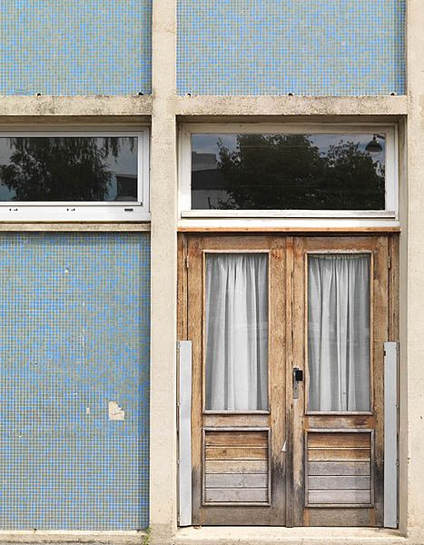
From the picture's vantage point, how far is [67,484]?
20.9ft

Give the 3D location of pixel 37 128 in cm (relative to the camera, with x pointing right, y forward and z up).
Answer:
(-141, 664, 117)

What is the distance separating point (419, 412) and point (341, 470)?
0.79m

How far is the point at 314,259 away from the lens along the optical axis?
663cm

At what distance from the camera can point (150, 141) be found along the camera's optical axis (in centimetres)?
657

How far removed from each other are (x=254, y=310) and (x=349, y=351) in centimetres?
83

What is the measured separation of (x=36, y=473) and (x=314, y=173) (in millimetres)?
3240

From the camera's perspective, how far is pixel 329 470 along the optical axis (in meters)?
6.52

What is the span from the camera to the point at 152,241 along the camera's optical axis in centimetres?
635

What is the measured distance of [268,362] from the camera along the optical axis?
21.5ft

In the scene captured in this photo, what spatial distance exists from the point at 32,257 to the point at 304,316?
7.27 feet

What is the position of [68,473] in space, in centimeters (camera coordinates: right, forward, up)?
(-112, 637, -157)

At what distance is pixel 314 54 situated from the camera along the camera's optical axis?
252 inches

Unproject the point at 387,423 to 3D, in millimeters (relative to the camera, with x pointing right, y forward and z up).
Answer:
(1387, 6473, -1197)

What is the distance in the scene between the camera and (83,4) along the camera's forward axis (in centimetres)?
645

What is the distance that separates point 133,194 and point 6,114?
1.17 meters

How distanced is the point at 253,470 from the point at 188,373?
3.06ft

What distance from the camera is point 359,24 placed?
21.0 ft
